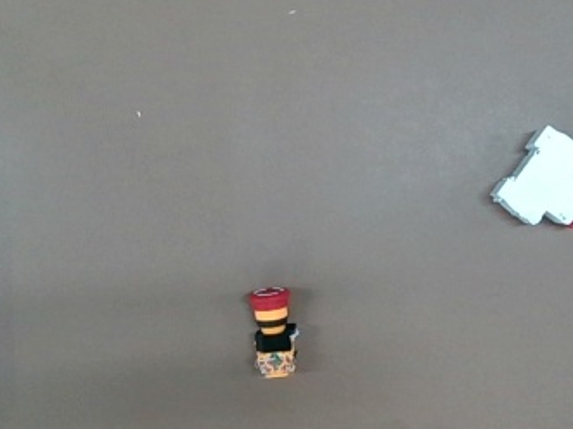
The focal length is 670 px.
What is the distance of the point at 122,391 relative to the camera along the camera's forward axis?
2.100ft

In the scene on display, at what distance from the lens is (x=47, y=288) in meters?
0.645

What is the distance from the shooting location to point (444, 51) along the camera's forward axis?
59.5 cm

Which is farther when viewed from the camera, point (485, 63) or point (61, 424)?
point (61, 424)

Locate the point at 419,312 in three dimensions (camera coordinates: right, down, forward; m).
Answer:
(0.123, 0.090, 0.605)

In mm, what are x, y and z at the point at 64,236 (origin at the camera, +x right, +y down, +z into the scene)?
(-206, 21, 641)

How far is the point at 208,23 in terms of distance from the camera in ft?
2.032

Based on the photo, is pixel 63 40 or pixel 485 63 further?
pixel 63 40

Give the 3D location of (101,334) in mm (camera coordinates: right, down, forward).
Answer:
(-173, 114, 641)

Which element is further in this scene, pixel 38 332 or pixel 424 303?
pixel 38 332

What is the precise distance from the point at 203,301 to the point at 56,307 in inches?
5.54

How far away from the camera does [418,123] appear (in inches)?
23.63

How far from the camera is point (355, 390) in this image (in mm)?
614

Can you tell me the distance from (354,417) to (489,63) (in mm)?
347

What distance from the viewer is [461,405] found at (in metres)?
0.603

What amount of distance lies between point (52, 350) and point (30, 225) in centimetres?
12.0

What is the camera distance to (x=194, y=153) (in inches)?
24.59

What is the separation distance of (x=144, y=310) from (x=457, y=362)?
29.5 cm

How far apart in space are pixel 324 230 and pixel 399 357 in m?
0.135

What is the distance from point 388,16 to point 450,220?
7.53 inches

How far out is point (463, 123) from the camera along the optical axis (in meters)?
0.595
